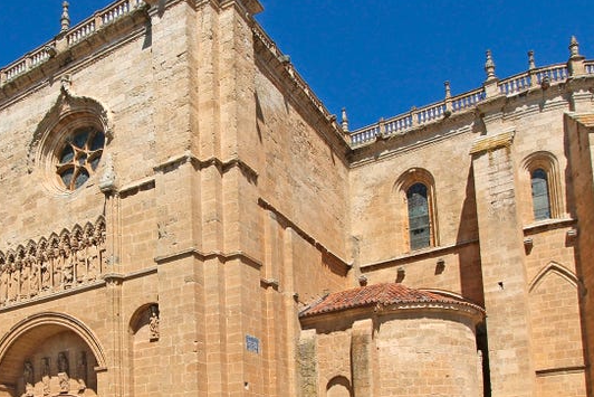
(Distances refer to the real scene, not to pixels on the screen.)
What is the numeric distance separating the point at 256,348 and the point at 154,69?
6.82 meters

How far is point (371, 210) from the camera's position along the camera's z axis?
26510 millimetres

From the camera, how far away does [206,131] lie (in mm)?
17740

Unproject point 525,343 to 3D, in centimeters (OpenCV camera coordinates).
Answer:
(592, 380, 2148)

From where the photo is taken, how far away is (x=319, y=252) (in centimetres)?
2286

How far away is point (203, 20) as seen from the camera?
1856 cm

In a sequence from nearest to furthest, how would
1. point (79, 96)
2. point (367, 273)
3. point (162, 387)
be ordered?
point (162, 387) < point (79, 96) < point (367, 273)

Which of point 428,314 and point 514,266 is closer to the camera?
point 428,314

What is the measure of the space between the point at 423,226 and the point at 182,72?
1088cm

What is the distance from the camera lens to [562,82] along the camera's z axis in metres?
23.8

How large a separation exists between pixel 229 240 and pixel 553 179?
10930 millimetres

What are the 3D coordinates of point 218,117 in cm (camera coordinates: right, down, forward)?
(-177, -180, 1799)

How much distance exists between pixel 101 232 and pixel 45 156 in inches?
145

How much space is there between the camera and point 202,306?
16.5 metres

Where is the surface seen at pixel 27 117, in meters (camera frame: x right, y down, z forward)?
(-7.39, -2.22, 21.55)

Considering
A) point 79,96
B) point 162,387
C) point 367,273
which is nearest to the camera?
point 162,387

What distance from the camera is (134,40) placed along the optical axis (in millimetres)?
19503

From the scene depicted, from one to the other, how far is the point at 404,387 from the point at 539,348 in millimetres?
5475

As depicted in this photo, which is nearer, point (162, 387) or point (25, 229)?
point (162, 387)

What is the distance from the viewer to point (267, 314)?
18.1m

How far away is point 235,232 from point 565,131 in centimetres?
1137

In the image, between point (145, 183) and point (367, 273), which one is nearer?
point (145, 183)

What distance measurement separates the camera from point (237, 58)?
18.5m
